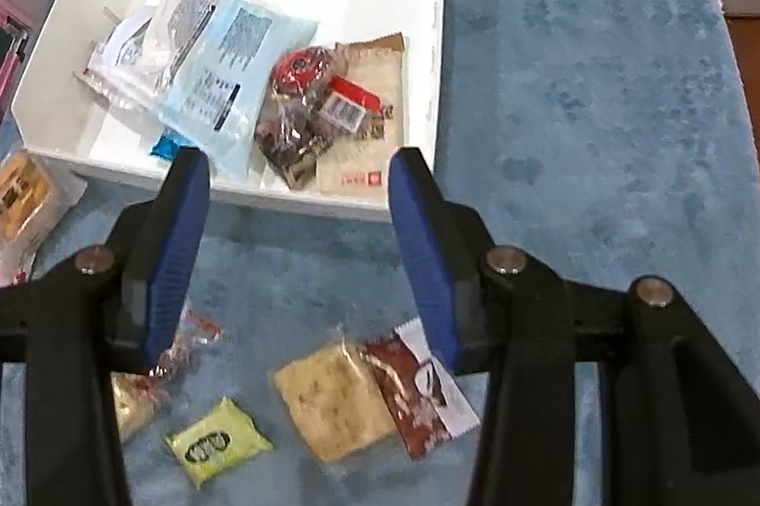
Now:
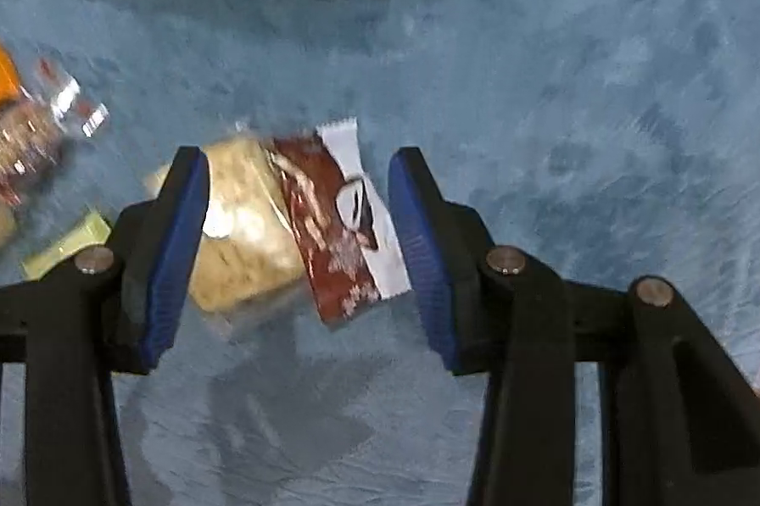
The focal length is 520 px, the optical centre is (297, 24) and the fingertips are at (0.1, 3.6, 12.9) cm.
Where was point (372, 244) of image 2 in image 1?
[442, 402]
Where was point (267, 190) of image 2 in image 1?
[365, 379]
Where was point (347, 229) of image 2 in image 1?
[423, 397]
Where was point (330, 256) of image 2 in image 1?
[413, 416]
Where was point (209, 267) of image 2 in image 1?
[326, 433]
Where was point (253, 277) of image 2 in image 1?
[359, 437]
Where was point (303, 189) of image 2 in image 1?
[391, 377]
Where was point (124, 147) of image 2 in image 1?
[243, 352]
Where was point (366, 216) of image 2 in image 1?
[435, 385]
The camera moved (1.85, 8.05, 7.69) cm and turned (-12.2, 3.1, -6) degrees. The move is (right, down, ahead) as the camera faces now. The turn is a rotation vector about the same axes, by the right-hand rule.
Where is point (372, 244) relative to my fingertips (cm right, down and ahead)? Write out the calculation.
In image 1: (442, 402)
Lens distortion: too large to triangulate
Estimated depth ≈ 20.3 cm
Right of the camera ≈ 3.2 cm
Down from the camera ≈ 9.3 cm
Offset = (right, down, depth) − fingertips = (3.2, 9.3, 20.3) − (0.1, 3.6, 12.9) = (3.1, 5.7, 7.4) cm
Between the fingers? no
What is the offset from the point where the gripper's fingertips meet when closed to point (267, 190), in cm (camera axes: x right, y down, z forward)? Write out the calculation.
In image 1: (365, 379)
Lens distortion: too large to triangulate
Estimated depth ≈ 21.2 cm
Right of the camera ≈ -1.2 cm
Down from the camera ≈ 7.0 cm
Offset = (right, down, depth) − fingertips = (-1.2, 7.0, 21.2) − (0.1, 3.6, 12.9) = (-1.3, 3.4, 8.3) cm
Between the fingers? no
